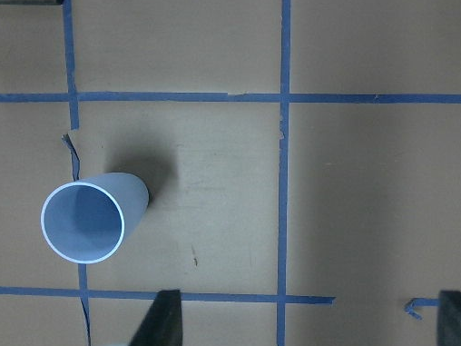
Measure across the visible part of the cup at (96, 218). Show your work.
Real size ≈ 10.3 cm
Opposite edges: (44, 233), (147, 204)
Size in pixels = √((147 - 44)² + (233 - 204)²) = 107 px
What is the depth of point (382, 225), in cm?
48.5
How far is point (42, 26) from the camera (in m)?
0.47
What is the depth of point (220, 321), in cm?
51.0
